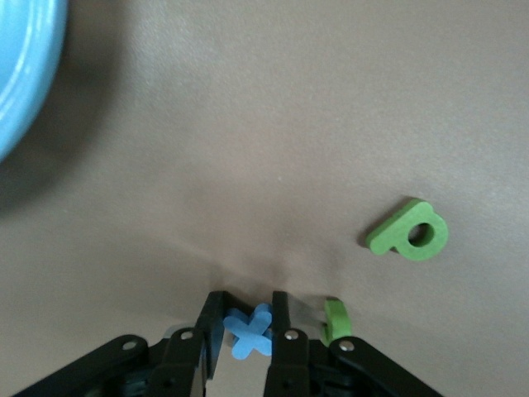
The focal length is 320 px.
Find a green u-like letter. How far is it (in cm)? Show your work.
Location: (334, 318)
Opposite edges: (325, 322), (350, 322)
Size in pixels = 350 − 325 = 25 px
Physical size ≈ 1.2 cm
Depth = focal length × physical size / size in pixels = 320 × 1.2 / 25 = 15.4 cm
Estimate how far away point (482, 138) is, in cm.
13.8
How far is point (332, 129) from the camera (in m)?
0.138
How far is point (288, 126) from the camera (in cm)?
13.9
